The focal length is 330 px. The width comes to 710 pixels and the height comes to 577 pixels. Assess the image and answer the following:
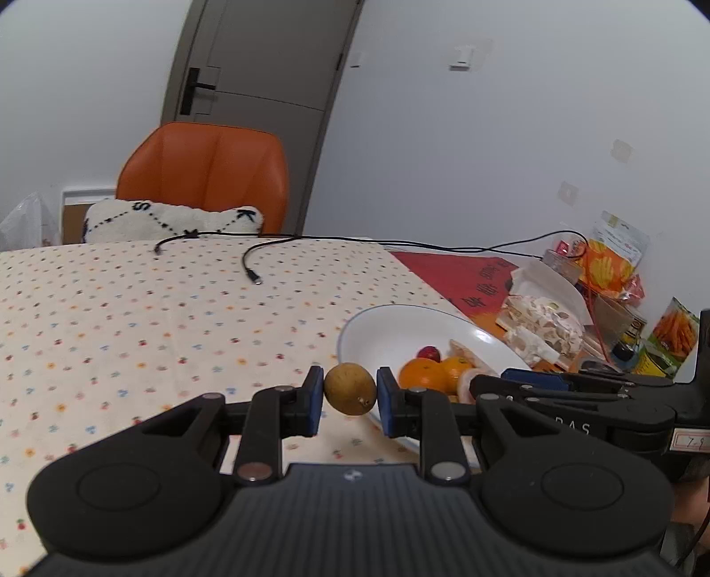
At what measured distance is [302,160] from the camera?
66.29 inches

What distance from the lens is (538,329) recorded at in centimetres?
41.9

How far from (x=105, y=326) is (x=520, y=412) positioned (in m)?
0.325

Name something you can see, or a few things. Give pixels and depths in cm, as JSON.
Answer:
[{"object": "dotted cloth", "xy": [133, 320], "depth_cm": 26.6}, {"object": "small round brown fruit", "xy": [349, 389], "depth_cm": 13.6}, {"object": "white plate", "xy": [382, 329], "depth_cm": 32.4}]

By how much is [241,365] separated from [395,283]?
0.962 ft

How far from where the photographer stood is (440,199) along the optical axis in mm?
1083

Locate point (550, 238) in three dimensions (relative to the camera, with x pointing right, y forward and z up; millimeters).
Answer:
(530, 771, 159)

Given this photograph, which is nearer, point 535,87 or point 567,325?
point 567,325

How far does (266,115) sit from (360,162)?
0.558 metres

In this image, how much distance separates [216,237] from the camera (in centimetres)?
48.8

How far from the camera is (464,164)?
0.982 metres

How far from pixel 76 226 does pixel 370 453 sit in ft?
5.268

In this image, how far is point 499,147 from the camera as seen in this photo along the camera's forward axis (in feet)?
2.837

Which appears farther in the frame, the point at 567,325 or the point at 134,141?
the point at 134,141

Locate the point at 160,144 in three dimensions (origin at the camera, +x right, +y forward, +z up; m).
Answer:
(-0.512, 0.698, 0.405)

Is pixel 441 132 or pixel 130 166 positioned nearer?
pixel 130 166

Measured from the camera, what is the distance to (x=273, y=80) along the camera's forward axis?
1.349 m

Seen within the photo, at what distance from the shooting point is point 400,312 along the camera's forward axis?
343 millimetres
